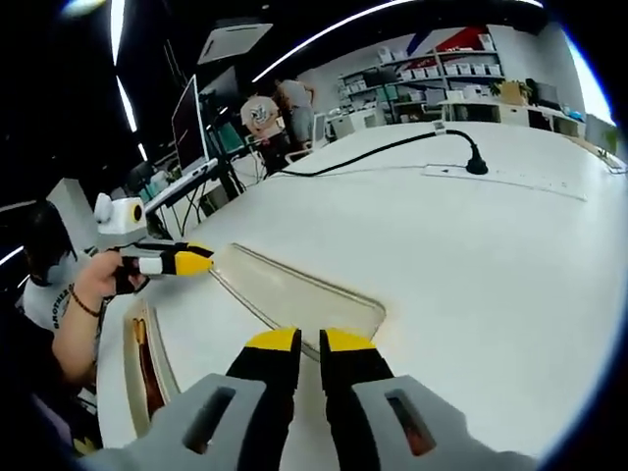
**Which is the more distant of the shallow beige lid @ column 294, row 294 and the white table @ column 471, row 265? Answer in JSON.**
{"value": "shallow beige lid"}

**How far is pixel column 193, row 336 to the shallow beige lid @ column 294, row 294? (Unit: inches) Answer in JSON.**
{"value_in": 4.3}

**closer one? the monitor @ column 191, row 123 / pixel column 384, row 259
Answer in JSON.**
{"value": "pixel column 384, row 259"}

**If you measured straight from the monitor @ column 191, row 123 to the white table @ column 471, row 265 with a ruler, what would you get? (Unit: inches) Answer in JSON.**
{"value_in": 23.7}

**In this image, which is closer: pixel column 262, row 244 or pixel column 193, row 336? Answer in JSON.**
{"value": "pixel column 193, row 336"}

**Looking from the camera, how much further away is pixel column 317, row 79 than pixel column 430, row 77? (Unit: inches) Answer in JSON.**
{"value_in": 62.4}

